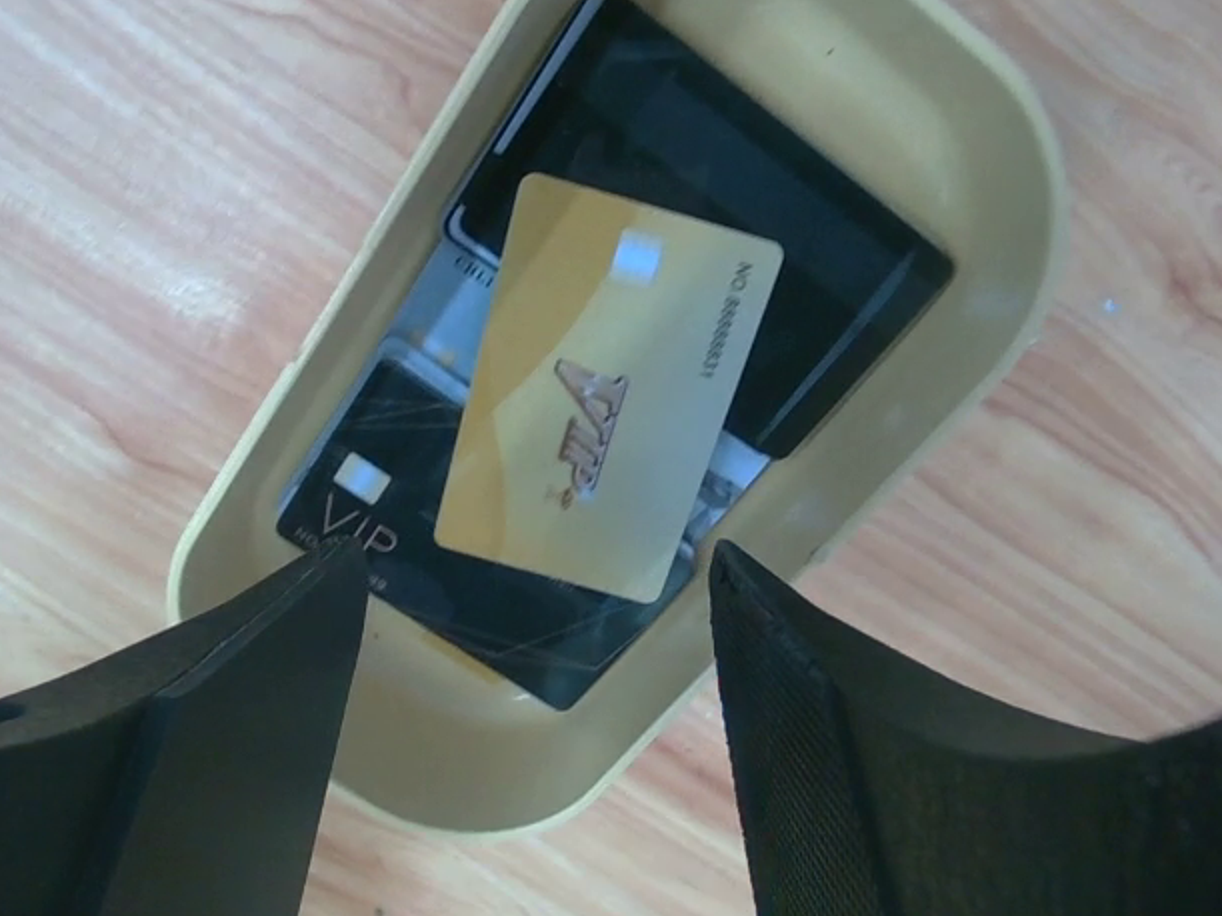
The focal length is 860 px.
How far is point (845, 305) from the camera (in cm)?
17.3
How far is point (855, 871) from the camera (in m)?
0.070
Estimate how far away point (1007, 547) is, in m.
0.203
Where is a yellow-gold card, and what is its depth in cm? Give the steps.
Location: (631, 293)
Endpoints: (550, 577), (655, 208)
Size in the image = sqrt((655 - 550)**2 + (577 - 208)**2) = 384 px
Actual size ~ 8.5 cm
Distance = focal length * actual size / size in the image = 860 * 8.5 / 384 = 19.0 cm
